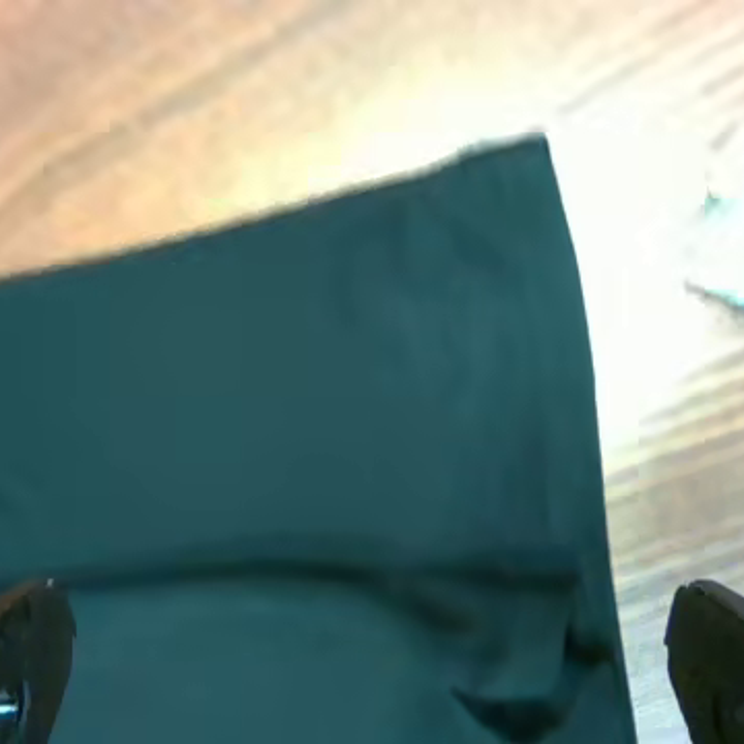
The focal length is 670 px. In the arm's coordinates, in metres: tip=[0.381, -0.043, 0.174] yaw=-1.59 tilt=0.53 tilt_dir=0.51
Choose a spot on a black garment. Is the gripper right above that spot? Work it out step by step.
Black garment: at (242, 424)
Spot straight below the gripper: (499, 467)
Offset right in the image ≈ -0.114 m
Offset up in the image ≈ 0.015 m
Image right, in the arm's axes = (cos(yaw), sin(yaw)) = (cos(-1.59), sin(-1.59)) = (-0.019, -1.000)
Image up, in the arm's axes = (-sin(yaw), cos(yaw)) = (1.000, -0.019)
Move = offset right × image right + offset up × image up = -0.114 × (-0.019, -1.000) + 0.015 × (1.000, -0.019) = (0.017, 0.114) m
Target = tip + move = (0.381, -0.043) + (0.017, 0.114) = (0.398, 0.071) m
Distance to move = √(0.017² + 0.114²) = 0.115 m
Lined up (within 0.02 m)? 0.115 ≥ 0.02, so no
